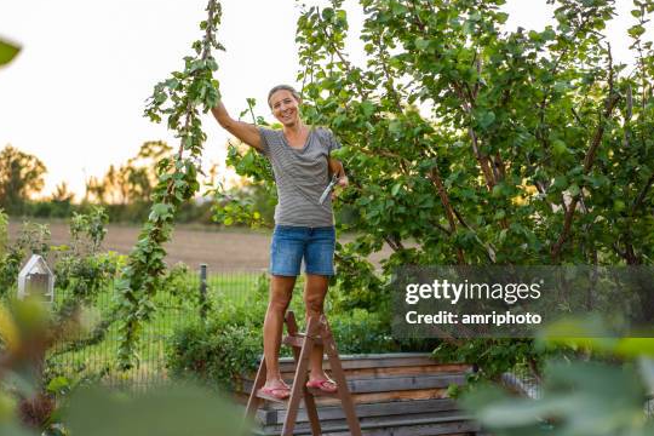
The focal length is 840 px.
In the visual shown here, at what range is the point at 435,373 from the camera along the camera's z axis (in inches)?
231

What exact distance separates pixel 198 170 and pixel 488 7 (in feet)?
5.45

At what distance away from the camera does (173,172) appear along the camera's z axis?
4.33m

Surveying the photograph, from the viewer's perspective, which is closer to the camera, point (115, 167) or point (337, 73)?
point (337, 73)

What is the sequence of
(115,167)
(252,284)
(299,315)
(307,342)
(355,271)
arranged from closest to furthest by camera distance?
(307,342)
(355,271)
(299,315)
(252,284)
(115,167)

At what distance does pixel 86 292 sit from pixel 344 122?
2.87m

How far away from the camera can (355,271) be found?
493 centimetres

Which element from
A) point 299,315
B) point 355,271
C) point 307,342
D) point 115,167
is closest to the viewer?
point 307,342

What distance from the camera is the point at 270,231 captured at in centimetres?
541

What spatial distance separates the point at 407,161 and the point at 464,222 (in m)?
0.40

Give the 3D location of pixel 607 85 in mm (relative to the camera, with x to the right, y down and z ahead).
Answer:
(1542, -729, 4619)

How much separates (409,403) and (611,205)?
7.40ft

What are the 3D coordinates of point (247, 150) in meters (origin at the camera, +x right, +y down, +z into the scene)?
(-0.47, -0.40, 4.97)

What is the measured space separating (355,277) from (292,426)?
4.35ft

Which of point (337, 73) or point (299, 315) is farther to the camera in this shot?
point (299, 315)

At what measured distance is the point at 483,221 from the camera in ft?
13.1

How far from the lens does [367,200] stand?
12.9 ft

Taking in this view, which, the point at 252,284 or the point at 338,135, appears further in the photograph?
the point at 252,284

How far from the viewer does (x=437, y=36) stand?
147 inches

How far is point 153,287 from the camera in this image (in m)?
4.48

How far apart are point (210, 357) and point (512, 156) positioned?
2.57m

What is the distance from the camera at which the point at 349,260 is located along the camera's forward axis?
4949mm

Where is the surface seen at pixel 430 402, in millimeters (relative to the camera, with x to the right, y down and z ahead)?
(707, 1260, 5723)
